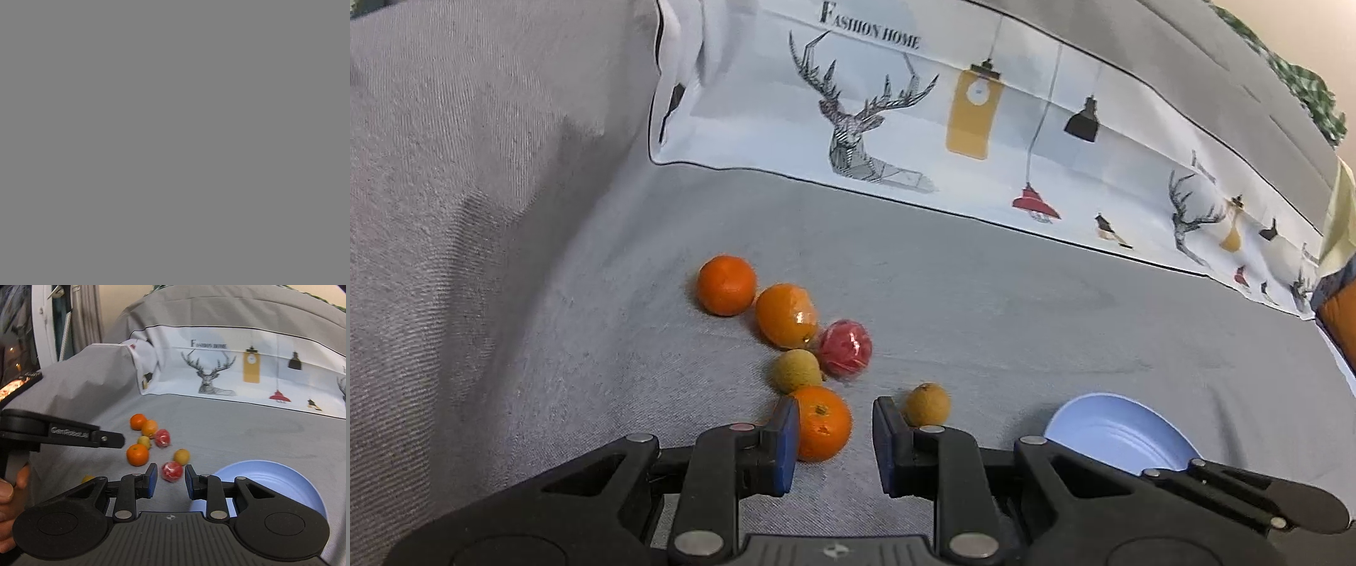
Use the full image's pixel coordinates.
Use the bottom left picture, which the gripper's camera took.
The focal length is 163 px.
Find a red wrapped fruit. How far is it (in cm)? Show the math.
Location: (172, 472)
Edges: (161, 466), (181, 476)
Size in pixels = √((181 - 161)² + (476 - 466)²) = 22 px
Actual size ≈ 3.3 cm
Distance = focal length × actual size / size in pixels = 163 × 3.3 / 22 = 24.4 cm
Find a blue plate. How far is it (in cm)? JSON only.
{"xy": [281, 479], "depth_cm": 20.1}
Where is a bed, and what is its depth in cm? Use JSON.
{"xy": [238, 436], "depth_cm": 31.5}
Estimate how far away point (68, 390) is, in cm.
25.6
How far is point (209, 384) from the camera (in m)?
0.53
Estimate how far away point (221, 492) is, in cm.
7.7
